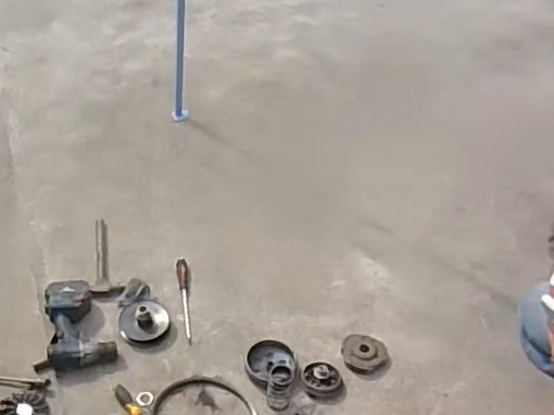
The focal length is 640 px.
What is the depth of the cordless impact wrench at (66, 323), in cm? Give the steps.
Edge pixels: (74, 280), (74, 371)
True span across the line of sight ≈ 23.3 cm
Apparent span = 371 - 280 = 91 px
Depth = focal length × true span / apparent span = 640 × 23.3 / 91 = 163.9 cm
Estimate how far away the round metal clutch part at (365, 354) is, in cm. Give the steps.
Edge pixels: (341, 354), (389, 354)
True span across the line of sight ≈ 12.0 cm
Apparent span = 389 - 341 = 48 px
Depth = focal length × true span / apparent span = 640 × 12.0 / 48 = 160.0 cm
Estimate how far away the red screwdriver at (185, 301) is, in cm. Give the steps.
Edge pixels: (180, 258), (191, 344)
True span across the line of sight ≈ 23.6 cm
Apparent span = √((191 - 180)² + (344 - 258)²) = 87 px
Depth = focal length × true span / apparent span = 640 × 23.6 / 87 = 173.6 cm
